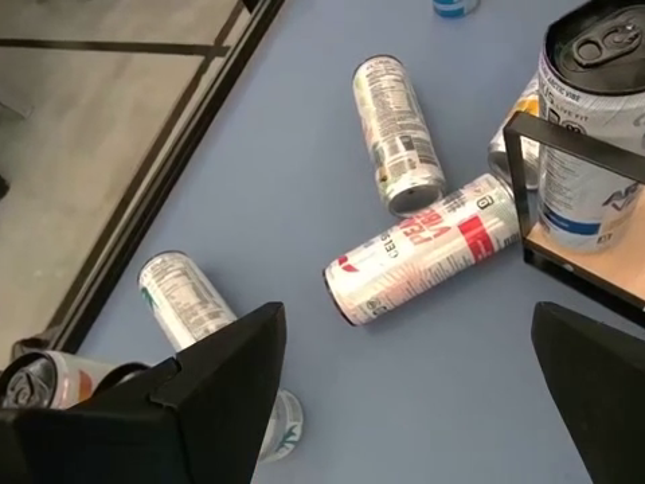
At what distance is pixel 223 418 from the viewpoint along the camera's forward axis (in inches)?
2.93

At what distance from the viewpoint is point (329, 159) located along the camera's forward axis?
0.46 m

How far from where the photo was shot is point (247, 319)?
0.10 metres

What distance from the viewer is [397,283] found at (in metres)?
0.32

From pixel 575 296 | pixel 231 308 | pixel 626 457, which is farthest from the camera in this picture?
pixel 231 308

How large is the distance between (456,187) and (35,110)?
3.02m

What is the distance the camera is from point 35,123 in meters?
2.66

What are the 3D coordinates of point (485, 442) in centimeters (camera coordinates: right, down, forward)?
(11.5, 14.2, 29.5)

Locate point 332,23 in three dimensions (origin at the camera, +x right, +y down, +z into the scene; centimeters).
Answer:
(1.4, -27.3, 54.5)

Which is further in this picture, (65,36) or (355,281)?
(65,36)

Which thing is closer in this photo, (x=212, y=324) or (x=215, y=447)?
(x=215, y=447)

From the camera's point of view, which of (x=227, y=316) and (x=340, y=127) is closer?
(x=227, y=316)

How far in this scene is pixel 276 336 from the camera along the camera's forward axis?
0.10 m

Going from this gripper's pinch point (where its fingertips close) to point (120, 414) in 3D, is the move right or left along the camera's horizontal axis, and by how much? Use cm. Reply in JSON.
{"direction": "left", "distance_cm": 4.6}

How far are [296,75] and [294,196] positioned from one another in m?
0.17

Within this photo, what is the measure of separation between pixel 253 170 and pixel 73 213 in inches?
78.78

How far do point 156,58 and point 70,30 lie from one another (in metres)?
0.97

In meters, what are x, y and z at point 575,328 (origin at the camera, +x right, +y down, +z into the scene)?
(0.051, 0.017, 0.082)

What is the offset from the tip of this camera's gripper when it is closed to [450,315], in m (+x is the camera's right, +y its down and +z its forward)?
(0.081, 0.039, 0.232)

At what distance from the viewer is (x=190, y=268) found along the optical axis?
40.2cm

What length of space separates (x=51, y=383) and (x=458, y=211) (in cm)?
28.4

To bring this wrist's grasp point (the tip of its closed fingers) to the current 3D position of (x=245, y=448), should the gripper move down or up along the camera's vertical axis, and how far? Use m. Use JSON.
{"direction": "down", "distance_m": 0.019}

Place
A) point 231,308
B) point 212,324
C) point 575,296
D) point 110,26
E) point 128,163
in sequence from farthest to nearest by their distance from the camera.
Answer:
point 110,26 > point 128,163 > point 231,308 > point 212,324 > point 575,296

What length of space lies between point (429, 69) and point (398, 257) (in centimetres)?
24.0

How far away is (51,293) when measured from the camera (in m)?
2.00

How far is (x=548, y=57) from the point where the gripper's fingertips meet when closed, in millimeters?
128

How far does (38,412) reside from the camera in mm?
41
